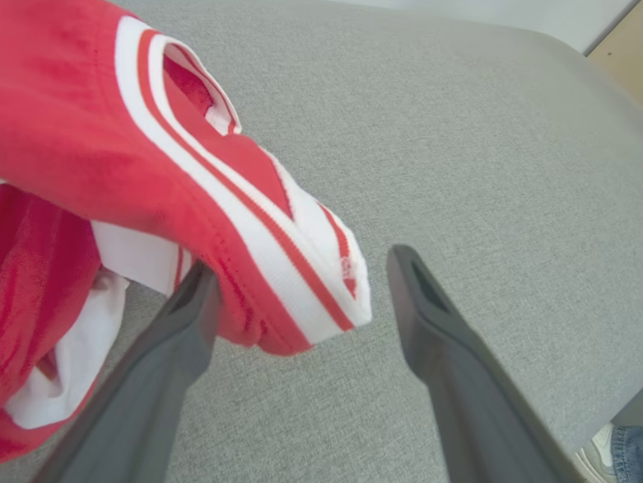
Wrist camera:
further back: pixel column 440, row 169 or pixel column 216, row 482 = pixel column 440, row 169
further back: pixel column 531, row 250 or pixel column 534, row 387 = pixel column 531, row 250
further back: pixel column 478, row 54 or pixel column 364, row 191 = pixel column 478, row 54
distance between pixel column 364, row 191 and pixel column 531, row 250 (cm) = 14.8
depth of pixel column 368, row 102 (cm) = 37.3
est. distance pixel column 440, row 169 to pixel column 478, row 54 (cm) = 23.5
